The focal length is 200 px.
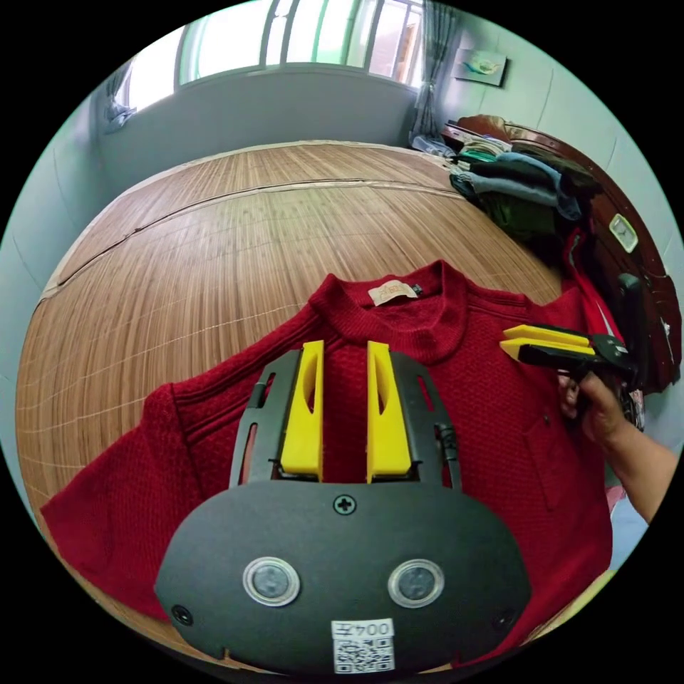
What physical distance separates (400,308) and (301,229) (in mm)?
191

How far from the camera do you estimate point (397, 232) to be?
0.292m

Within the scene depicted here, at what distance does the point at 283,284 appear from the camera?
0.210 m

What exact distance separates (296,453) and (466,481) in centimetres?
16.2

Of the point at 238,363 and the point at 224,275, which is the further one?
the point at 224,275

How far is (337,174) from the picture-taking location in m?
0.399

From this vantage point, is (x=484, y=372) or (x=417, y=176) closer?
(x=484, y=372)

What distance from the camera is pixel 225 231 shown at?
0.245m

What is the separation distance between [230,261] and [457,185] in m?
0.743

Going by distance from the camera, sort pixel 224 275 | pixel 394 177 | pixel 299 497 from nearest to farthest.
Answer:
1. pixel 299 497
2. pixel 224 275
3. pixel 394 177

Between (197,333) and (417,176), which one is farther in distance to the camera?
(417,176)

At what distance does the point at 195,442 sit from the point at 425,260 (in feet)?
1.118

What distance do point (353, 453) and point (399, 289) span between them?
0.171 meters

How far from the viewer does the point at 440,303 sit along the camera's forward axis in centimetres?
22.7

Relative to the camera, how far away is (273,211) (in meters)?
0.282

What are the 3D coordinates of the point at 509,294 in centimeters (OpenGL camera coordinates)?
(26.1, 8.7, -25.2)

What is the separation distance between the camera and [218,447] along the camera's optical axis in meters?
0.122

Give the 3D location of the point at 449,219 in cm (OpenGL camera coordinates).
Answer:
(23.4, 29.3, -36.3)

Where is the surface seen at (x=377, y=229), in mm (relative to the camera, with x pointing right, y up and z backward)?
(50, 191, -288)

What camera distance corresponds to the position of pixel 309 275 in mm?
221

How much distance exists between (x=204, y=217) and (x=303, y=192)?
198 millimetres

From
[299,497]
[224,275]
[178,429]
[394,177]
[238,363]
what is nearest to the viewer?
[299,497]

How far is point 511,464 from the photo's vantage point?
0.145 m
